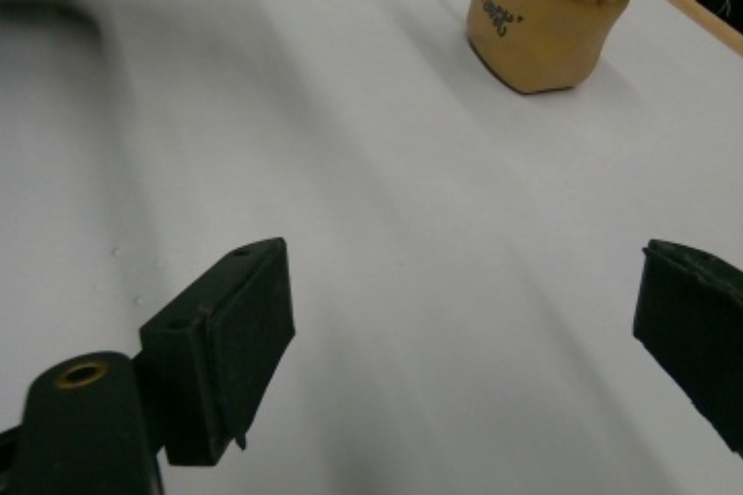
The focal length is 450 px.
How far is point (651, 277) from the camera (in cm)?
9.6
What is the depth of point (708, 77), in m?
0.324
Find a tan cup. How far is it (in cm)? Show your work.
Location: (535, 38)
Endpoints: (473, 46), (601, 46)
Apparent size = 601 - 473 = 128 px
True size ≈ 7.2 cm
Distance = focal length · true size / apparent size = 450 · 7.2 / 128 = 25.3 cm
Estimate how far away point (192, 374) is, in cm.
6.4
